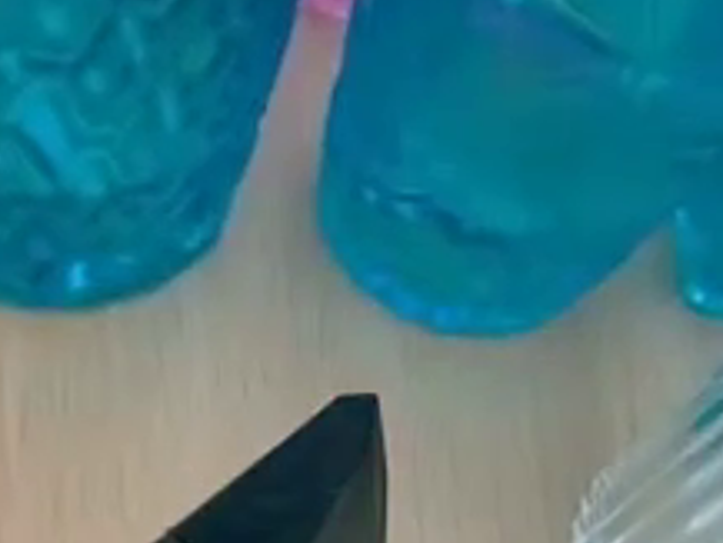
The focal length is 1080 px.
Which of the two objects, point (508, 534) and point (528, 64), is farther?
point (508, 534)

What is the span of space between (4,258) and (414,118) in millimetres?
64

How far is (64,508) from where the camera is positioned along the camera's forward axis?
0.155 metres

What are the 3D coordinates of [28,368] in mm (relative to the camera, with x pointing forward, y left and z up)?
(165, 49, -14)

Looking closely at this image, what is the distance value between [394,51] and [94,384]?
0.219 feet

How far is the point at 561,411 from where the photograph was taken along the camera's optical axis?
186mm

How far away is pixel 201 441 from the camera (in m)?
0.166

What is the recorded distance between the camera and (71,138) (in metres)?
0.146

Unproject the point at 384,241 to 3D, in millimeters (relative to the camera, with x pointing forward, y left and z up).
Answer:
(179, -4, 5)

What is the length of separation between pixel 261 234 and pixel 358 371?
30 millimetres

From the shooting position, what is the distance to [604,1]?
0.130 m

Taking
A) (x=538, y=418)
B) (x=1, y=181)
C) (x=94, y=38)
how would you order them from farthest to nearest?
(x=538, y=418) → (x=1, y=181) → (x=94, y=38)

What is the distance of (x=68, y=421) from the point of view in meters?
0.162

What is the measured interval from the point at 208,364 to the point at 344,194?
0.035 m

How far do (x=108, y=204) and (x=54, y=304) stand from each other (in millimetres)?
23

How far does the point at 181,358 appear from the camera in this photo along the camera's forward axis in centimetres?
17.3

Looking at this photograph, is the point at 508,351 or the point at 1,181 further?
the point at 508,351

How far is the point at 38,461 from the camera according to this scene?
157 mm

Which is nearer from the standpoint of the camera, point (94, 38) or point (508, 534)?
point (94, 38)

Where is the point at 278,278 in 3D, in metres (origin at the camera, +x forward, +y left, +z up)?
(0.186, 0.014, -0.001)

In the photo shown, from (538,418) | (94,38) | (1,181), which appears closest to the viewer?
(94,38)

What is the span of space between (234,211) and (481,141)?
0.183 ft

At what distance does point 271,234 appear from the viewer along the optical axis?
0.625 ft
